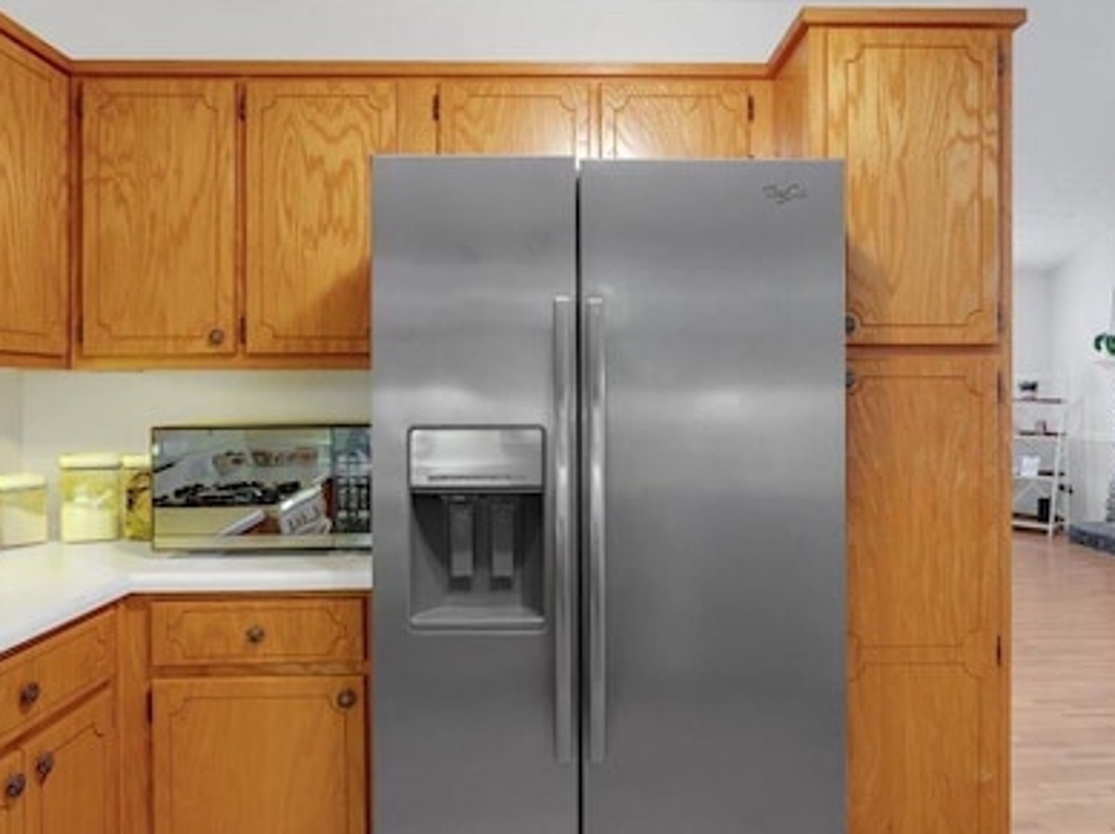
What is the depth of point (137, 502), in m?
2.34
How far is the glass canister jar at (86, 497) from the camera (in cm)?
229.5
